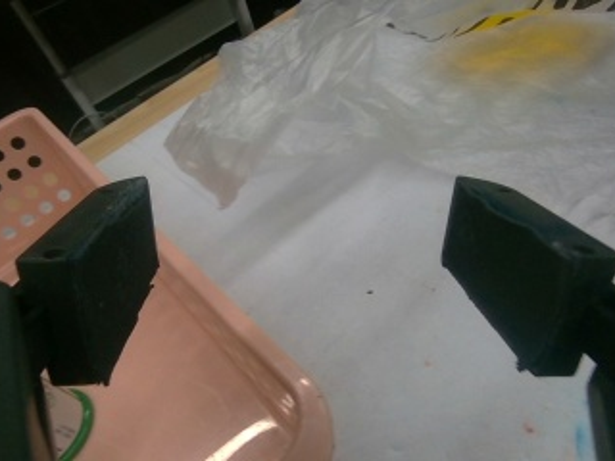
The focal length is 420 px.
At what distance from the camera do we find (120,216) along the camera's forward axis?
87mm

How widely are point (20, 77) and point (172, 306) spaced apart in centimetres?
151.5

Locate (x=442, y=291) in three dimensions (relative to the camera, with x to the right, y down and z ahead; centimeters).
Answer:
(6.3, 2.8, 20.0)

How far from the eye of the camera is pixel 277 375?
102mm

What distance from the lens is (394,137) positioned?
28.3 cm

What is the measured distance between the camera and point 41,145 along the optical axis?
0.263m

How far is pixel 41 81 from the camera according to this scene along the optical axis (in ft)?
4.425

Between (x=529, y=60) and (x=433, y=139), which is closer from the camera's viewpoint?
(x=433, y=139)

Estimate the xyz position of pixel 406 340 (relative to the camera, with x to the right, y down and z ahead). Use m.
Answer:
(0.043, 0.049, 0.188)

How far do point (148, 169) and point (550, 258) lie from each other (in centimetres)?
30.6

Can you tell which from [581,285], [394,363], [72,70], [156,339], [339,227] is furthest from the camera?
[72,70]

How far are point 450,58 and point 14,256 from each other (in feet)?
1.143

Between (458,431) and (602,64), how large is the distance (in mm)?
260

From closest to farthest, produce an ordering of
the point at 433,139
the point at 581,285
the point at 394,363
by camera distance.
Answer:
the point at 581,285
the point at 394,363
the point at 433,139

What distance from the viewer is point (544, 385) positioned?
0.540 feet

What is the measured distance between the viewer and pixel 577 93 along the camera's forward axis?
0.271m

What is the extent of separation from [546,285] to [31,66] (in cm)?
165.5

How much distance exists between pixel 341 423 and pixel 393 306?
0.059m

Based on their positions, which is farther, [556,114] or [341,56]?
[341,56]

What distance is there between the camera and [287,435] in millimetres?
169

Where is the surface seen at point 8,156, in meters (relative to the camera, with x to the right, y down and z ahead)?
(-0.196, -0.049, 0.257)

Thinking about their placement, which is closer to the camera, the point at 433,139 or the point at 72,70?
the point at 433,139

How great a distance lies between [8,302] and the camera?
0.065 meters
